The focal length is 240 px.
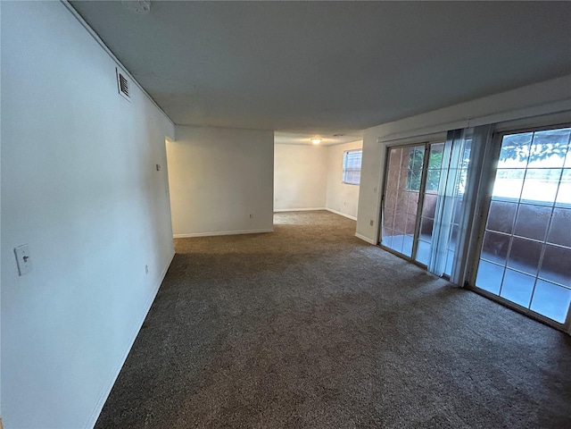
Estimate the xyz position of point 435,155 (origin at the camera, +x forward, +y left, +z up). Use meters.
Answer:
(3.57, -2.26, 0.88)

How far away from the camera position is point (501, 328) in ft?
7.67

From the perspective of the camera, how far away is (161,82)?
2430mm

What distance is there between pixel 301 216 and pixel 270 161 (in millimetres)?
2579

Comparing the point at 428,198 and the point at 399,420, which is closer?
the point at 399,420

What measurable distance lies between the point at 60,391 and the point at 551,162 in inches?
165

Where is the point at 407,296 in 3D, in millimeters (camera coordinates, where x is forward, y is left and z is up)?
(2887, -1479, -991)

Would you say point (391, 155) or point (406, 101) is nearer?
point (406, 101)

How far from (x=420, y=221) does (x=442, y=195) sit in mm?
661

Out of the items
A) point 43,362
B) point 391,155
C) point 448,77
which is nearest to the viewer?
point 43,362

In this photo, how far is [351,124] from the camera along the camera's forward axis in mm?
4480

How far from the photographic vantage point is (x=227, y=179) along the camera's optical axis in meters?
5.29

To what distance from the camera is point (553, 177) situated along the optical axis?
7.73 feet

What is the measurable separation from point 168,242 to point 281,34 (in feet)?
10.8

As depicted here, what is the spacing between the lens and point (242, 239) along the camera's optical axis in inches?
203

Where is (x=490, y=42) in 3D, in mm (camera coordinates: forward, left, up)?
(1578, -1360, 1140)

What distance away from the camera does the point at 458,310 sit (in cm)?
262

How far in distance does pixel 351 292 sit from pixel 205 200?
3676 millimetres

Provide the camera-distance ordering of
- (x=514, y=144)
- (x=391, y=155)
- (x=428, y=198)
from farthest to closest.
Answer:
(x=391, y=155), (x=428, y=198), (x=514, y=144)

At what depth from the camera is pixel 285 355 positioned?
1.95 meters

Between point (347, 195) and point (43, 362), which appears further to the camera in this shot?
point (347, 195)

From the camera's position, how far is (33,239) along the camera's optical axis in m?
1.03

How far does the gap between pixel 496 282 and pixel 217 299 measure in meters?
3.34
